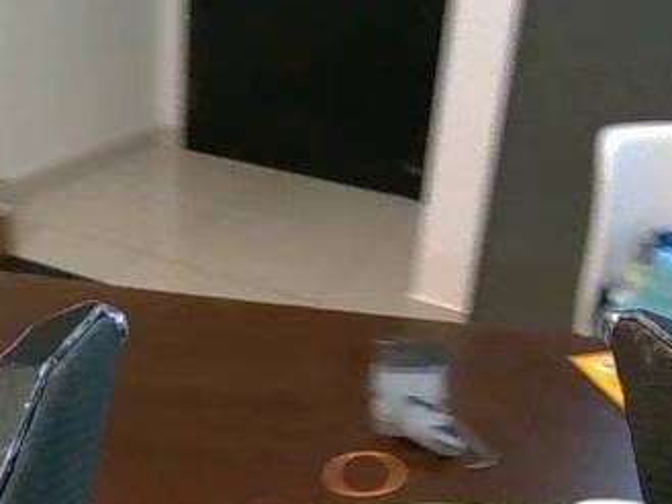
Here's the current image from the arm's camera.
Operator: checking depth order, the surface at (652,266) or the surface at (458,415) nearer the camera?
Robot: the surface at (458,415)
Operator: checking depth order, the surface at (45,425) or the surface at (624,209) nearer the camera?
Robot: the surface at (45,425)
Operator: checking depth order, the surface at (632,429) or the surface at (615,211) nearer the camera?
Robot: the surface at (632,429)
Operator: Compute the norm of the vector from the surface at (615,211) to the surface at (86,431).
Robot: 1251 mm
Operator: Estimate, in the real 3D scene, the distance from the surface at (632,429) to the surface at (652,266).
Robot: 1167 mm
